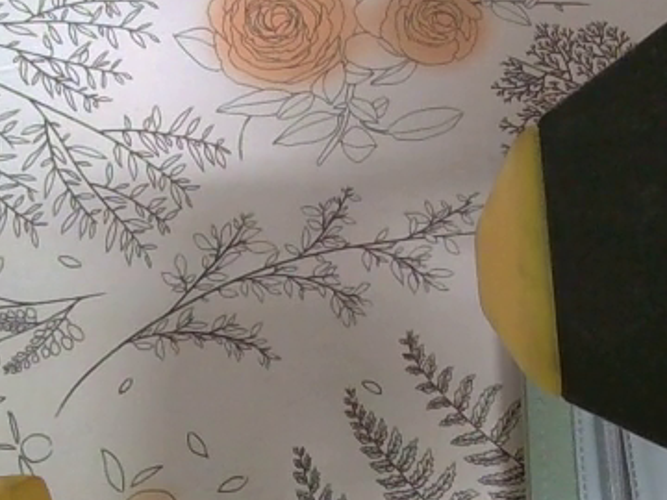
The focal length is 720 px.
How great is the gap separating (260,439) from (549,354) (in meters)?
0.10

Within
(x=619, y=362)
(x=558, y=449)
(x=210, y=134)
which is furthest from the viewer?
(x=210, y=134)

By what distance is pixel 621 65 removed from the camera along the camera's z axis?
0.269 feet

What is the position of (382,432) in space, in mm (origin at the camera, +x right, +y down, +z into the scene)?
(12, 43, 172)

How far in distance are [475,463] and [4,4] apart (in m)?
0.17

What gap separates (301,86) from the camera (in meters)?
0.19

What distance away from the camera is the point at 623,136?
3.24 inches

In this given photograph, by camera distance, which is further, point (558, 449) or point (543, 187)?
point (558, 449)

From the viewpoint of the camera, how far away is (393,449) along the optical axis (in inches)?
6.75

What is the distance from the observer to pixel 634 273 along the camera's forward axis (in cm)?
8.1

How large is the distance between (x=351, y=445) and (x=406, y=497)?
0.058 ft

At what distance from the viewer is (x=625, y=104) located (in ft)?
0.27

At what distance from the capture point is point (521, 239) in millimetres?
96

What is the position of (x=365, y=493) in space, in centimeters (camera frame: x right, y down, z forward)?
(0.8, 5.7, 16.9)

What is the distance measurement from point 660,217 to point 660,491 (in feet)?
0.35

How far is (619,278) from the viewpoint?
8.3 cm

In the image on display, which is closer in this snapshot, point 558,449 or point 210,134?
point 558,449

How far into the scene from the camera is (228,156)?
0.19 m

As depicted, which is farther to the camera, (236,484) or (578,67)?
(578,67)

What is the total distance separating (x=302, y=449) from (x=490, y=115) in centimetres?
9.9

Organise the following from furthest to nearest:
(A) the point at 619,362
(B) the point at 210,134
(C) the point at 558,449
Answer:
(B) the point at 210,134, (C) the point at 558,449, (A) the point at 619,362

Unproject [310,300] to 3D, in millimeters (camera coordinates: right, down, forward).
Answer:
(-5, 13, 180)
